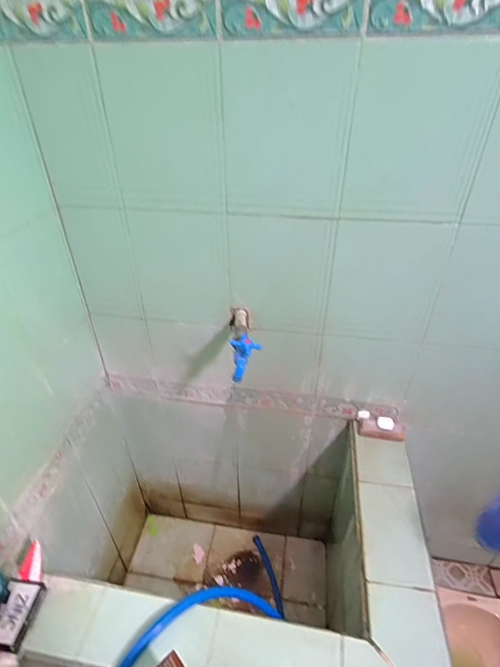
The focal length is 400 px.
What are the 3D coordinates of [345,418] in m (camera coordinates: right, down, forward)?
(0.243, 0.217, 1.011)

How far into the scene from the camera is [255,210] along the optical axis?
2.427 ft

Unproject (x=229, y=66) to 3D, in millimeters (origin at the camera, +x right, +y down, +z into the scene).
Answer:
(-32, -407, 621)

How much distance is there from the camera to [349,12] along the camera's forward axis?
1.879 ft

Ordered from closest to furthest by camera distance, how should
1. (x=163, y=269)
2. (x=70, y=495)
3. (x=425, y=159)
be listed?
(x=425, y=159) → (x=163, y=269) → (x=70, y=495)

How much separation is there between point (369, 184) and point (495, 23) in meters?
0.247

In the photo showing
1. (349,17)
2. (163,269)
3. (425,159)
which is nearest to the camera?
(349,17)

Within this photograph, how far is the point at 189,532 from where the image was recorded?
1.415 m

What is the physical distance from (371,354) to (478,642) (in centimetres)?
103.0

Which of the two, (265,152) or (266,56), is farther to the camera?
(265,152)

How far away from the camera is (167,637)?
62.9 cm

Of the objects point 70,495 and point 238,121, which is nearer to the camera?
point 238,121

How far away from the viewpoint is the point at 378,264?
0.778 meters

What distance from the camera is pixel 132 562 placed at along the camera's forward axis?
1346mm

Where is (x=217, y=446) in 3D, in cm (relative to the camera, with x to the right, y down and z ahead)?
(-9.6, 33.3, 116.3)

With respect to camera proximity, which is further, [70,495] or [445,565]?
[445,565]

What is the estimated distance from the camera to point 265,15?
583 millimetres

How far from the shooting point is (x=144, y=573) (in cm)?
131.9

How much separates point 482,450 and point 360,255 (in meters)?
0.618

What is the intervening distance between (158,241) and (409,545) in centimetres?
76.9

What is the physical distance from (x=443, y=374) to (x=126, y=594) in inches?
30.70

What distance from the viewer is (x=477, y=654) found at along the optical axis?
1.177m

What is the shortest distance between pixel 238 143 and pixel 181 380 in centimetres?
58.0
